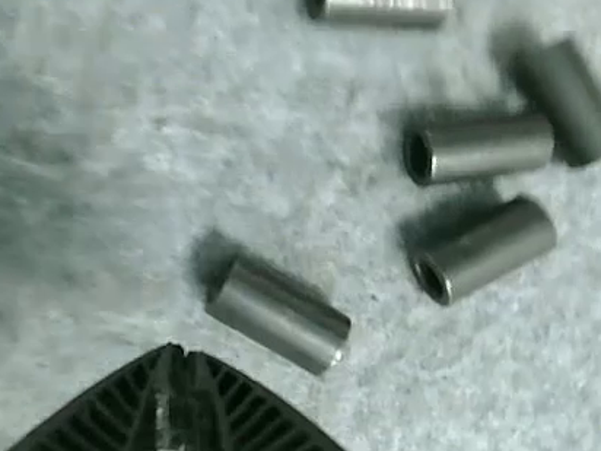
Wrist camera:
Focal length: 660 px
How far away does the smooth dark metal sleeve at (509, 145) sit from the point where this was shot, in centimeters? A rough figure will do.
The depth is 17 cm.
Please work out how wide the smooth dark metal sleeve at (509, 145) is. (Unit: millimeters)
About 14 mm, judging by the image.
